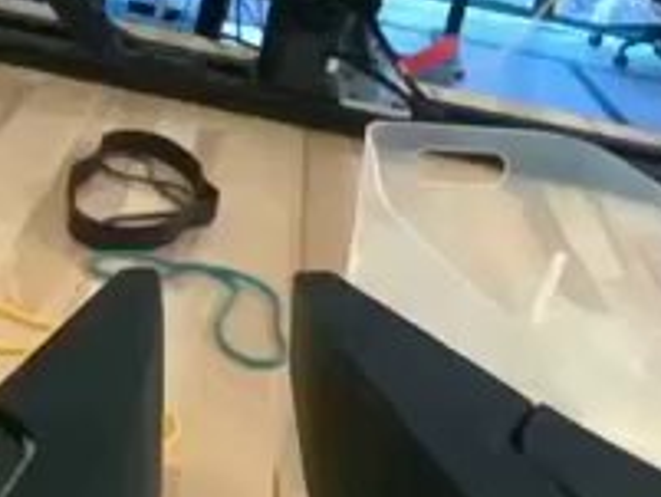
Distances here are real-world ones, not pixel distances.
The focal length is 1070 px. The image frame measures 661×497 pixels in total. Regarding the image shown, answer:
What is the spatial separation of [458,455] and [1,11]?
779mm

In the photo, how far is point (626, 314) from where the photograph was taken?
603mm

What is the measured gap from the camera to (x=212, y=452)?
1.306ft

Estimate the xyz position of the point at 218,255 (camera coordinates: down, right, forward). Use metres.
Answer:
(0.003, -0.058, 0.546)

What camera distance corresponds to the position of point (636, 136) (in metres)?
0.890

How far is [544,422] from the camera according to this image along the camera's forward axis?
0.259ft

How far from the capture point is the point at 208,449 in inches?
15.73

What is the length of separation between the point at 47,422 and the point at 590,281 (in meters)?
0.585

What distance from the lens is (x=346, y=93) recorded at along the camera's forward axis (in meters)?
0.781

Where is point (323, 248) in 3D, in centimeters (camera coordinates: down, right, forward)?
(-0.1, -0.6, 58.7)

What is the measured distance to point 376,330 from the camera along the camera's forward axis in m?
0.094

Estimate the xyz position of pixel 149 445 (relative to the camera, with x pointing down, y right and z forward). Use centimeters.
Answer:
(1.4, -1.3, 7.7)

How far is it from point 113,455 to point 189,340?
0.402m

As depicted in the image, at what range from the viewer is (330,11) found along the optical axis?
0.750 m

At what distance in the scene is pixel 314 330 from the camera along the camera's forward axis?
0.099m

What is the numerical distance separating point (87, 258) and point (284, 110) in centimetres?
28.4
